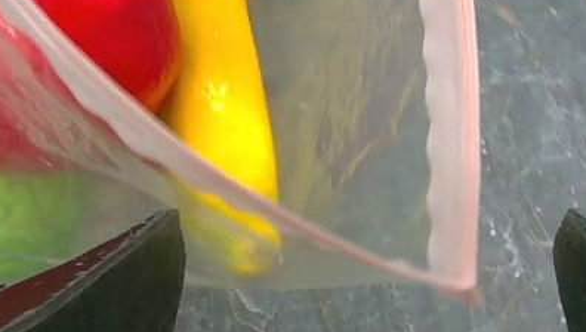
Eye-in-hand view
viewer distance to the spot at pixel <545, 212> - 43.0 centimeters.
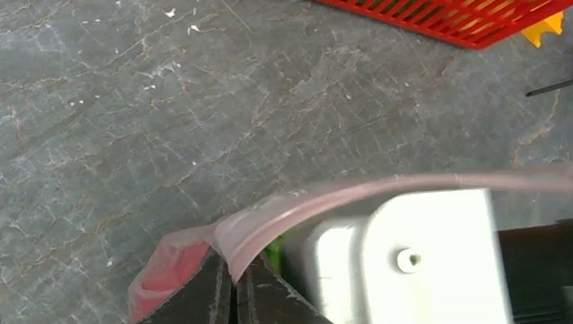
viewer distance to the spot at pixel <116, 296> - 34.2 centimeters.
